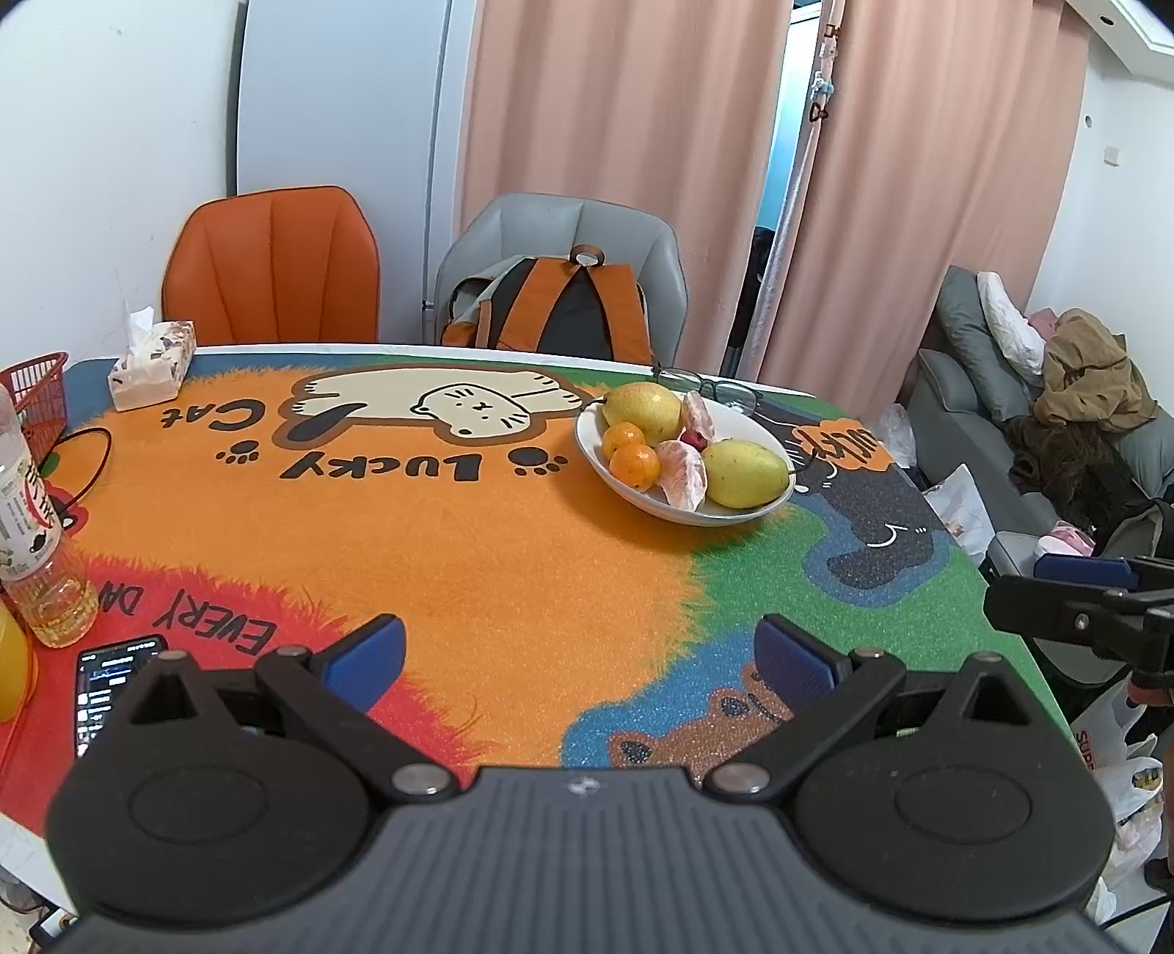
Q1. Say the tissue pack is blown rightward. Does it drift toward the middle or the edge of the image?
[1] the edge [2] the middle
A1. 2

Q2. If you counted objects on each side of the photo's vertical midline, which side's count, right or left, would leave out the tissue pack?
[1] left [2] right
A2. 2

